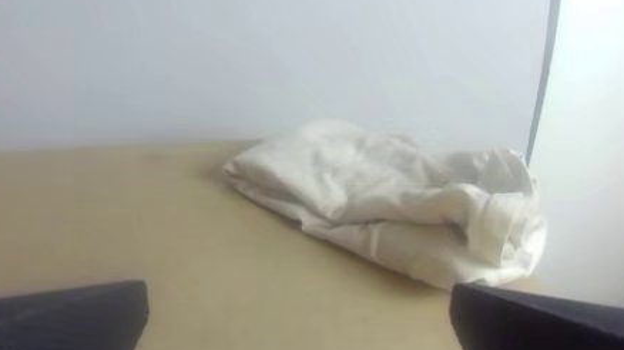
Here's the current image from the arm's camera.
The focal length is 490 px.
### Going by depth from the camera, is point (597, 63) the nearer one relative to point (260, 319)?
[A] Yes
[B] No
B

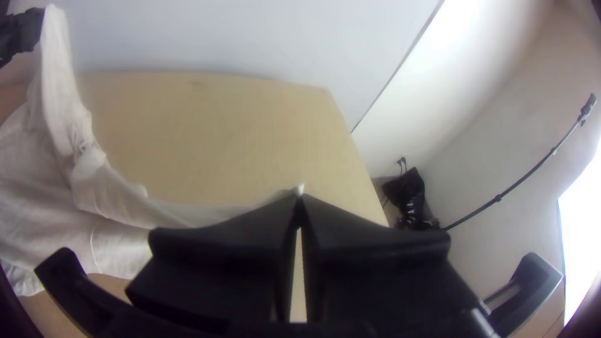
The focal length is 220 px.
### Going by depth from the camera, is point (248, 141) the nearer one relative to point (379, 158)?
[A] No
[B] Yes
B

